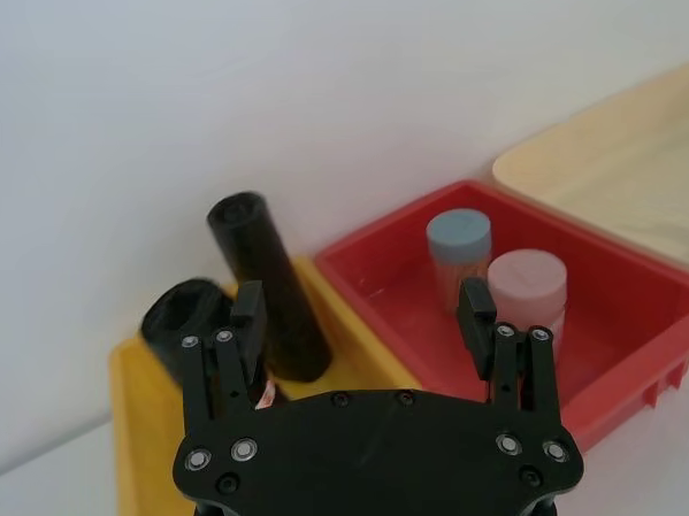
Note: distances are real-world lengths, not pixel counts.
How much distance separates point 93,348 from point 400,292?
27.5cm

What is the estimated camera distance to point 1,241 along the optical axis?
303mm

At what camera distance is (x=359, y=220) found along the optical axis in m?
0.42

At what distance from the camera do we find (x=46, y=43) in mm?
269

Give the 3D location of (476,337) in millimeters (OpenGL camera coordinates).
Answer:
(45, -27, -154)

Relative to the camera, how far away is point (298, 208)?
39.0cm

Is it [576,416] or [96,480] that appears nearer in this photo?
[576,416]

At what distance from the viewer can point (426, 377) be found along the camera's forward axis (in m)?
0.27

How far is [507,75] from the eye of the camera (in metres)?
0.44

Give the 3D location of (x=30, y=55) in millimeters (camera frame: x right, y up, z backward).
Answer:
(-187, 121, -267)

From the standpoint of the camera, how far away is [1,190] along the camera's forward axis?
11.32 inches

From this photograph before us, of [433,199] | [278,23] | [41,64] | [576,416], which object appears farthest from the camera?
[433,199]

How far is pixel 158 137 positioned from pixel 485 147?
31.5 centimetres

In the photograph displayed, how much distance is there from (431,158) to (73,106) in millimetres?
299

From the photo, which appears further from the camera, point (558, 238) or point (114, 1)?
point (558, 238)

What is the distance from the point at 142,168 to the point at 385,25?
22.2 cm

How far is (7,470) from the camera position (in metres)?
0.39
